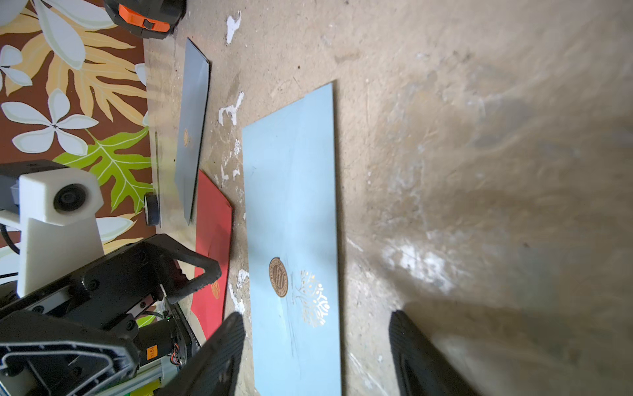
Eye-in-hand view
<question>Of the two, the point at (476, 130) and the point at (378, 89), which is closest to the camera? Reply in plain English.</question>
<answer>The point at (476, 130), it seems.</answer>
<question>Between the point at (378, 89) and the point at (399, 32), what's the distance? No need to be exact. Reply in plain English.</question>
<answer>My estimate is 2 centimetres.</answer>
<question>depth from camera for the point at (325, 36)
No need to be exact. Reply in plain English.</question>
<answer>Somewhere near 12 centimetres.</answer>
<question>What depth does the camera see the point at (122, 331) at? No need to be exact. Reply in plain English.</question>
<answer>Looks like 19 centimetres.</answer>
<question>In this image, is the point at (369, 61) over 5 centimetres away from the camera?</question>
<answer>Yes.</answer>
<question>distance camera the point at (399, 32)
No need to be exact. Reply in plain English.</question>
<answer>Around 9 centimetres.</answer>
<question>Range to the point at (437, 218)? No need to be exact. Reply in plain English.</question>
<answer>Its depth is about 8 centimetres.</answer>
